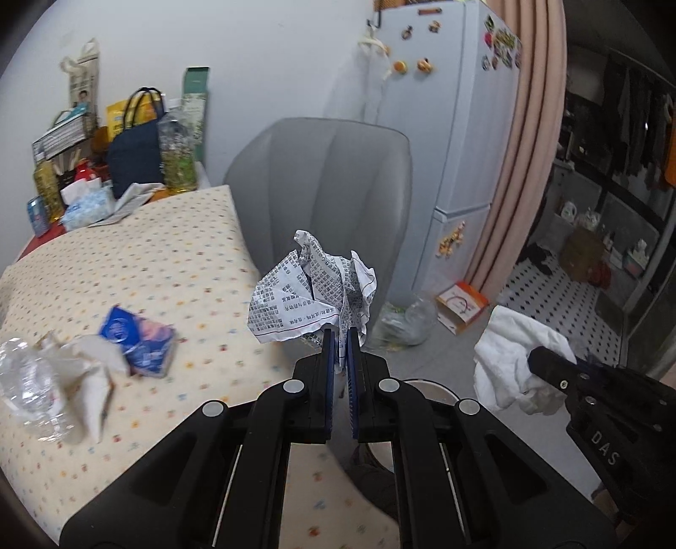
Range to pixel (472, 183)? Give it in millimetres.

It's 888 mm away.

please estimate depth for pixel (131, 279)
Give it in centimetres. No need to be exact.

I'd say 27 cm.

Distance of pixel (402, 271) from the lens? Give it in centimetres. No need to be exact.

Around 118 cm.

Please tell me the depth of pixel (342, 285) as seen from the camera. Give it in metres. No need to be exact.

Around 0.13 m.

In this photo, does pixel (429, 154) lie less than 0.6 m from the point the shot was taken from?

No

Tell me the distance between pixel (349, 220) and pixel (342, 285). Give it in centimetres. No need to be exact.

It's about 42 cm.

